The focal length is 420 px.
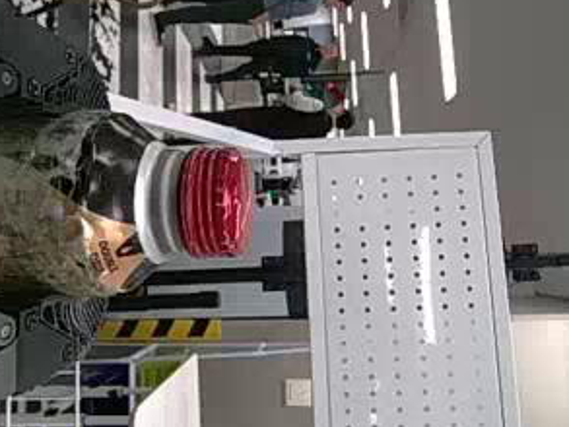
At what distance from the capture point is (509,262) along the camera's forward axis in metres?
1.30

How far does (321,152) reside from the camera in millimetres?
437

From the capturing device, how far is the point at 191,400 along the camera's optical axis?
1541 mm

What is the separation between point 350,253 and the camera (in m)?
0.43

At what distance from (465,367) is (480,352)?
21 mm

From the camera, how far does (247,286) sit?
215.3cm

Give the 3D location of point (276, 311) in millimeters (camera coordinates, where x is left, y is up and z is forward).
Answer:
(43, -494, 2136)

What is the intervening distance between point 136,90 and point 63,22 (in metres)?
1.05

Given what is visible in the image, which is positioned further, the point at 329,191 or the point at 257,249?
the point at 257,249

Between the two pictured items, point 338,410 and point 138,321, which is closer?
point 338,410

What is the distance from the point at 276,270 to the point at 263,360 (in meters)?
0.92

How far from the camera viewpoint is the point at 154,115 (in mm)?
314

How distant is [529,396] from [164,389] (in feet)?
5.52

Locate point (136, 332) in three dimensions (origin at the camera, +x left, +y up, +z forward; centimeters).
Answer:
(76.2, -61.5, 213.4)

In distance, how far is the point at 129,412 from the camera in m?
1.74

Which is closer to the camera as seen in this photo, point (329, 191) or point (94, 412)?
point (329, 191)

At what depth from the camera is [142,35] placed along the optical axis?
3.31 meters

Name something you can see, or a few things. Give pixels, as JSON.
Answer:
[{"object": "bottle", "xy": [24, 206]}]
